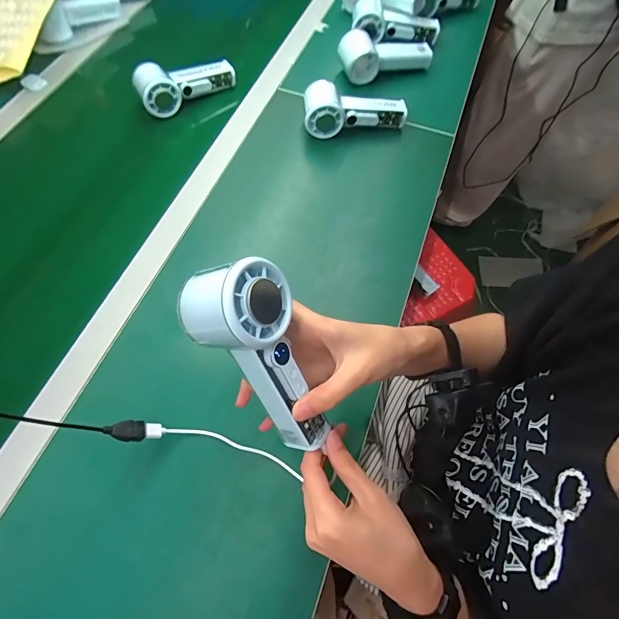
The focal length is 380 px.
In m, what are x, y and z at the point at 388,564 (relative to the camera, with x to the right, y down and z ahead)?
(0.053, 0.173, 0.257)

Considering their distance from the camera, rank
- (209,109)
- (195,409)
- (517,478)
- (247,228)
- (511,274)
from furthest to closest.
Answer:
(511,274) → (209,109) → (247,228) → (195,409) → (517,478)

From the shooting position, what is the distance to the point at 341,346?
0.28 metres

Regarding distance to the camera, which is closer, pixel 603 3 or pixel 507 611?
pixel 507 611

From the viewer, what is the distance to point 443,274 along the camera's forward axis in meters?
0.83

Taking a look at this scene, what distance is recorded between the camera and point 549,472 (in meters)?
0.27

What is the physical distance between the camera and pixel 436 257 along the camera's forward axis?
2.748ft

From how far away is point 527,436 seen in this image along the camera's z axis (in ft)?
1.00

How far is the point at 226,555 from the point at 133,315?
0.26 meters

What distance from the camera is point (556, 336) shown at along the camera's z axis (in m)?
0.29

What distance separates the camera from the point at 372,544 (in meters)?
0.26

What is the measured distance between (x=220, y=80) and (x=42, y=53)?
34.5cm

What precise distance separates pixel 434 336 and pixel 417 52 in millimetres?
564

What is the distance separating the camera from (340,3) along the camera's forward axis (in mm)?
747

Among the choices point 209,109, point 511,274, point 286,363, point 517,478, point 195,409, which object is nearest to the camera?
point 286,363

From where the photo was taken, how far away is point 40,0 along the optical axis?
0.63m

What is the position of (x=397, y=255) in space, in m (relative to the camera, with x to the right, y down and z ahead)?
(0.113, -0.070, 0.489)

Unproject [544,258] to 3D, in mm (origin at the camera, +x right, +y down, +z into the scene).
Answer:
(879, -192, 1415)

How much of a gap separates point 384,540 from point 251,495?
5.91 inches

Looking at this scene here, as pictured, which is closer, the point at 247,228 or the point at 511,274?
the point at 247,228

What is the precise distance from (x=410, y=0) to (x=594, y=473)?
2.763 ft

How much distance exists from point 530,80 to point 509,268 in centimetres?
65.7

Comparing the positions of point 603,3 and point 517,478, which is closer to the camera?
point 517,478
